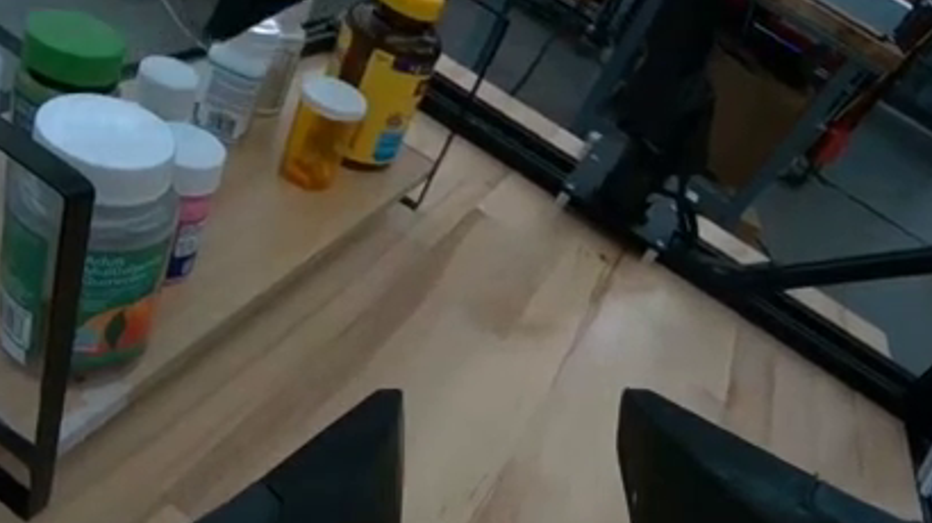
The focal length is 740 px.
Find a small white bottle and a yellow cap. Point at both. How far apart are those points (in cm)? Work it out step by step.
Small white bottle: pixel (167, 87), depth: about 42.0 cm
Yellow cap: pixel (426, 1), depth: about 50.7 cm
Difference across the image: about 16.8 cm
Depth difference = 50.7 - 42.0 = 8.7 cm
Total distance = sqrt(difference across the image^2 + depth difference^2) = sqrt(16.8^2 + 8.7^2) = 18.9 cm
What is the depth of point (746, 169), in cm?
278.6
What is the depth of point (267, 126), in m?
0.555
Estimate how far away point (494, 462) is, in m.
0.466
